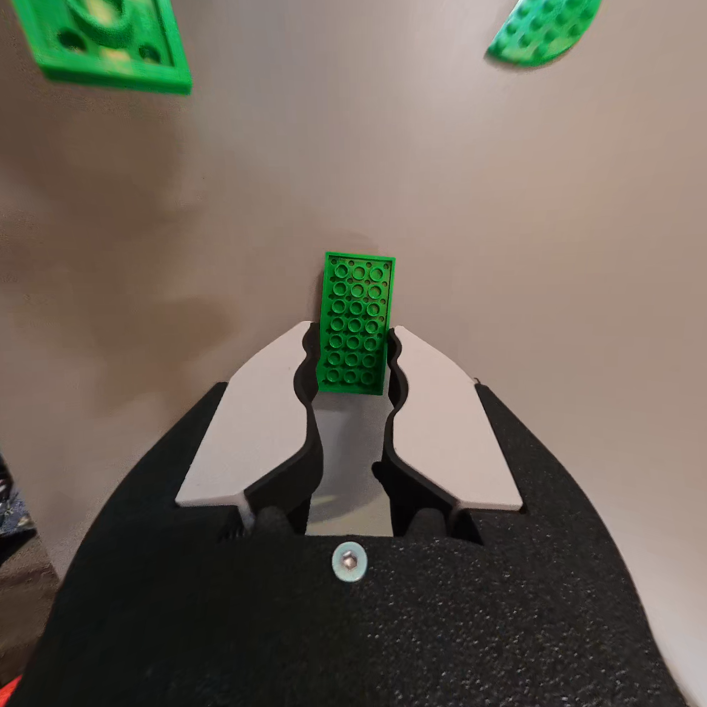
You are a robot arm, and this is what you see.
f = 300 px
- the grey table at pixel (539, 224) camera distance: 15.0cm
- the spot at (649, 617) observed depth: 18.7cm
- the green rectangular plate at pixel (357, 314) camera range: 13.9cm
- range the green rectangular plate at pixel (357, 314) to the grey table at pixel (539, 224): 10.2cm
